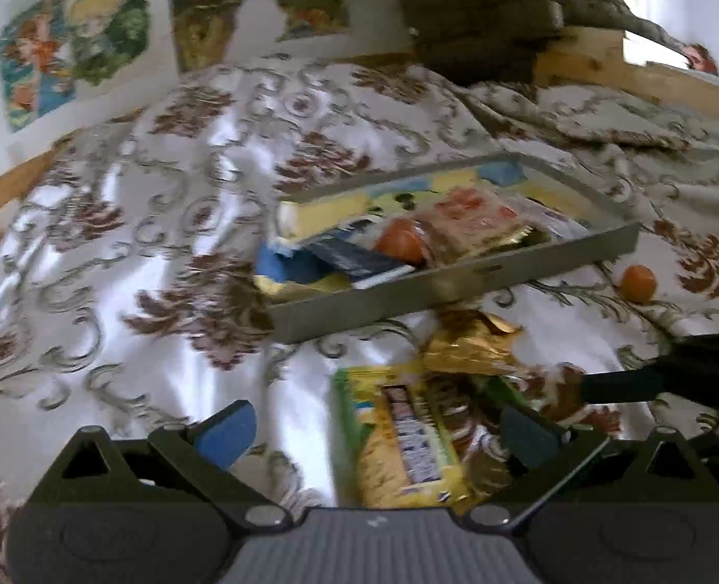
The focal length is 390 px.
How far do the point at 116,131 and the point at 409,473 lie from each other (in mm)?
943

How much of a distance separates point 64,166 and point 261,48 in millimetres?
635

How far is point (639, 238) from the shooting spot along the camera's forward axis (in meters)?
0.321

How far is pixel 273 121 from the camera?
58.6 centimetres

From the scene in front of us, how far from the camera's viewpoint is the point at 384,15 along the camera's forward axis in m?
0.986

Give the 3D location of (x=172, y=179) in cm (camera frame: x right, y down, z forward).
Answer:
(-27.1, -16.4, 49.2)

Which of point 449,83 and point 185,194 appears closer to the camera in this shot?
point 185,194

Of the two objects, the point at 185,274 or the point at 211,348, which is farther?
the point at 185,274

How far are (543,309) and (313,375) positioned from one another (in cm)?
18.3

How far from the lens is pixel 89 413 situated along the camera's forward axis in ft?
0.560

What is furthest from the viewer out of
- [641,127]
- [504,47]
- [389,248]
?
[504,47]

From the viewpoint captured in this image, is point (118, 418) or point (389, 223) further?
point (389, 223)

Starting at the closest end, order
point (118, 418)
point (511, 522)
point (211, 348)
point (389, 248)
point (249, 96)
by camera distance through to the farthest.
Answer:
1. point (511, 522)
2. point (118, 418)
3. point (211, 348)
4. point (389, 248)
5. point (249, 96)

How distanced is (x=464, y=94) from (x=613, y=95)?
1.012 ft

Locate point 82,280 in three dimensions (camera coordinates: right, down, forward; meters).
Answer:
(-0.264, -0.014, 0.295)

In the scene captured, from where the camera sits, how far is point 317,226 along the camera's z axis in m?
0.441

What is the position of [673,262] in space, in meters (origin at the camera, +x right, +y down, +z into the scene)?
(0.313, -0.035, 0.288)

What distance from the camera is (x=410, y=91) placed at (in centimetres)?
67.2

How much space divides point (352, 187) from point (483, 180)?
175mm

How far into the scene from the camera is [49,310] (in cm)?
24.2

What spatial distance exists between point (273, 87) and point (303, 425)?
25.25 inches

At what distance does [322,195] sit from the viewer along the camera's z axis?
0.476 meters

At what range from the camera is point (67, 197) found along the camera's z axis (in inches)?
18.59
